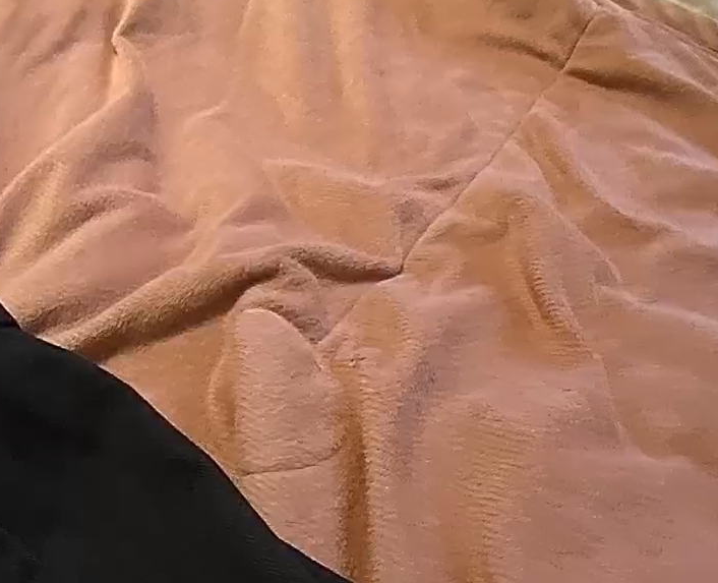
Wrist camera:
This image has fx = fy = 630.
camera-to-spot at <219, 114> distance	266 mm.
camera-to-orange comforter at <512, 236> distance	224 mm.
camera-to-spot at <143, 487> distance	129 mm.
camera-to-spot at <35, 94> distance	239 mm.
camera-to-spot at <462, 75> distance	320 mm.
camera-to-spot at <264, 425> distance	153 mm.
